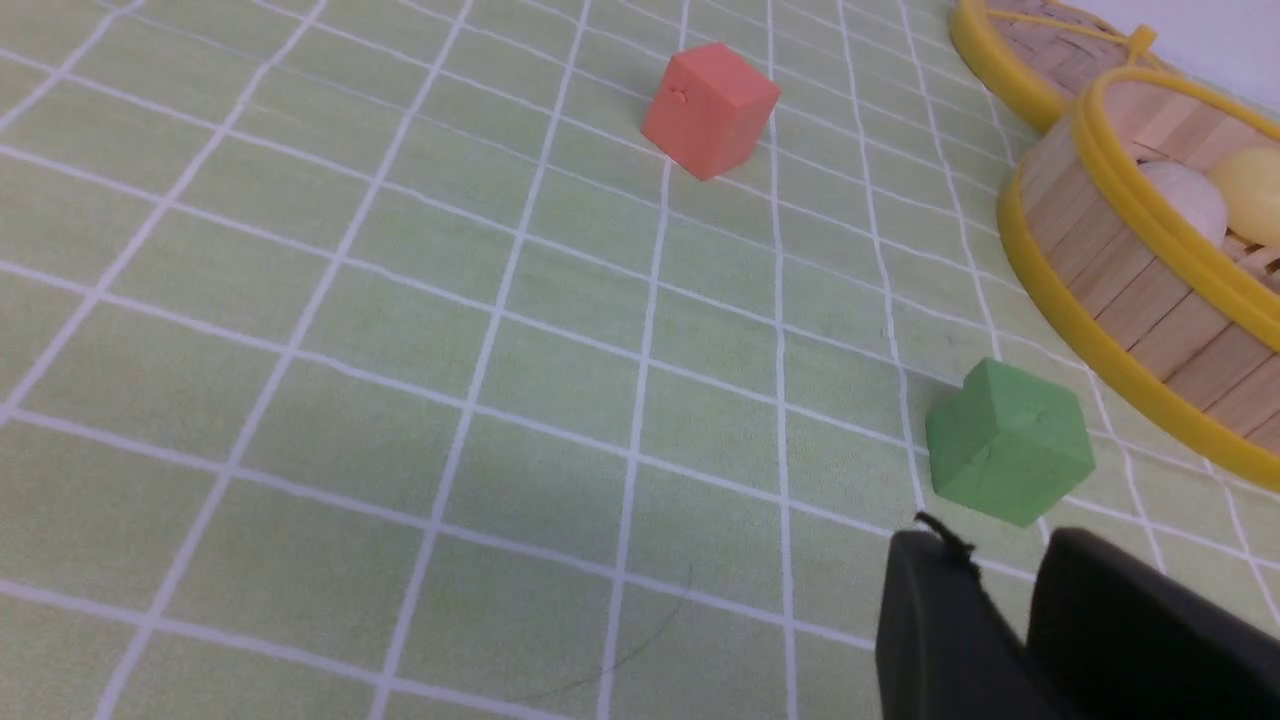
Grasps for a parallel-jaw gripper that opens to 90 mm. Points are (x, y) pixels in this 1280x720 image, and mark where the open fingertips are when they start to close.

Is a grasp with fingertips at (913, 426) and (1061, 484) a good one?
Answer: Yes

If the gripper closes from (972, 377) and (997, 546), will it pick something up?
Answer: Yes

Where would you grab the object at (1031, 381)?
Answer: [[881, 404], [1101, 533]]

